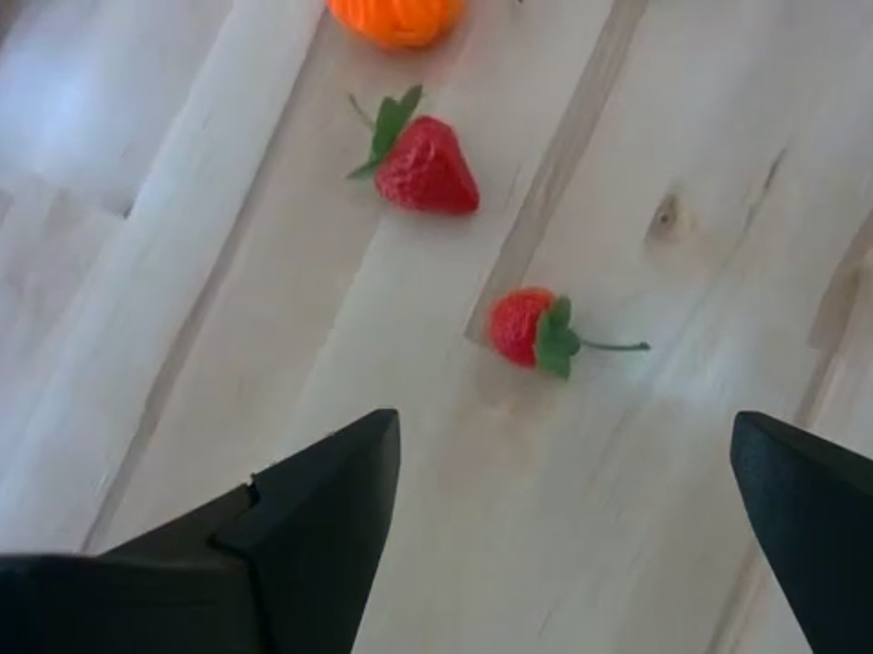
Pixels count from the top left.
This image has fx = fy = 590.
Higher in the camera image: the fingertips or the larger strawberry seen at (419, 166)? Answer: The larger strawberry seen at (419, 166).
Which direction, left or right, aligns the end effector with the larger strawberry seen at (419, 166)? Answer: left
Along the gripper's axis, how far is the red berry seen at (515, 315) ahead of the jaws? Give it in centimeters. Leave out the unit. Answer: 8.6
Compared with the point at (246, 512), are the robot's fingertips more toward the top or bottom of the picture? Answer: Top.
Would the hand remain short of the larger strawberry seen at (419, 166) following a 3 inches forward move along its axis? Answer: Yes.
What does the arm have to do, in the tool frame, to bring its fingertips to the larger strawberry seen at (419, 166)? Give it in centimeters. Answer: 4.0 left, 4.1 up, 9.5 forward
